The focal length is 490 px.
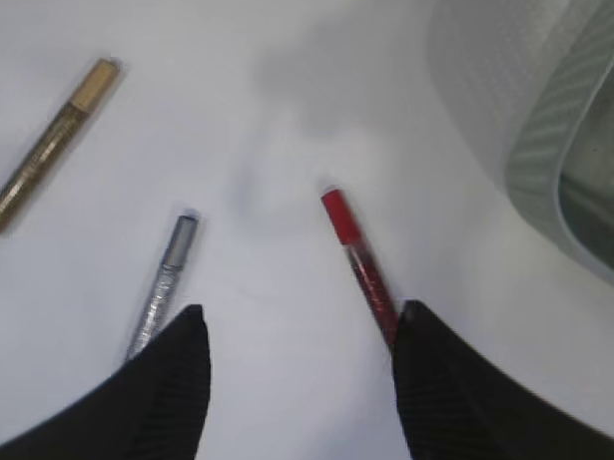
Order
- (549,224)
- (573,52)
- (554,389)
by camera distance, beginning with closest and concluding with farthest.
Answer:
(549,224) → (573,52) → (554,389)

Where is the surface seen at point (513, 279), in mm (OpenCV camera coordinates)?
(128, 31, 308)

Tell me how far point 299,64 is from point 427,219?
12.3cm

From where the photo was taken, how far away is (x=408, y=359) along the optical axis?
107mm

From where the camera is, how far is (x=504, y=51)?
0.954 ft

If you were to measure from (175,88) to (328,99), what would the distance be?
3.69 inches

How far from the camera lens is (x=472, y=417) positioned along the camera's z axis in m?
0.073

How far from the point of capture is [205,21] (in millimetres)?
292

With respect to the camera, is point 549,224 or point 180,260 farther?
point 180,260

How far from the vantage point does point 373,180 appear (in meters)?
0.301

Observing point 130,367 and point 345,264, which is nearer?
point 130,367

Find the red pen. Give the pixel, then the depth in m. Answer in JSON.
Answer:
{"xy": [361, 267], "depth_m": 0.297}

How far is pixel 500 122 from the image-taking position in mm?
296

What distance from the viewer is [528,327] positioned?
312mm

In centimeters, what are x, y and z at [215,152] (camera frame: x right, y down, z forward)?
(-5.7, -4.8, 30.0)

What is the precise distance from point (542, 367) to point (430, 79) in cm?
19.3

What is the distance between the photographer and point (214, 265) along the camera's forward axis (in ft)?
1.010
